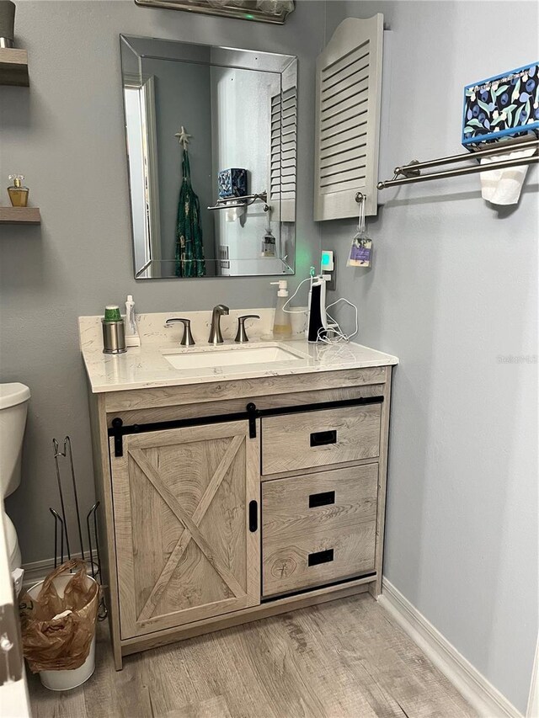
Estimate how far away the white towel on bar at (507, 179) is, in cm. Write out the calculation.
Edges: (511, 152), (511, 205)
Actual size ~ 12.7 cm
Apparent size = 205 - 152 = 53 px
Focal length ~ 550 px
Depth = focal length * actual size / apparent size = 550 * 12.7 / 53 = 131.8 cm
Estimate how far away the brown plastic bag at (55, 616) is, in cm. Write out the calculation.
Edges: (67, 561), (66, 671)
Actual size ~ 30.9 cm
Apparent size = sqrt((67 - 66)**2 + (671 - 561)**2) = 110 px
Depth = focal length * actual size / apparent size = 550 * 30.9 / 110 = 154.5 cm
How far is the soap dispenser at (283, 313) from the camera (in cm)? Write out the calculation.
Edges: (281, 279), (282, 339)
Actual size ~ 23.8 cm
Apparent size = sqrt((282 - 281)**2 + (339 - 279)**2) = 60 px
Depth = focal length * actual size / apparent size = 550 * 23.8 / 60 = 218.2 cm
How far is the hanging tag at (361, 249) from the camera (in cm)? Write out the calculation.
Edges: (359, 235), (359, 267)
Actual size ~ 11.1 cm
Apparent size = 267 - 235 = 32 px
Depth = focal length * actual size / apparent size = 550 * 11.1 / 32 = 190.8 cm
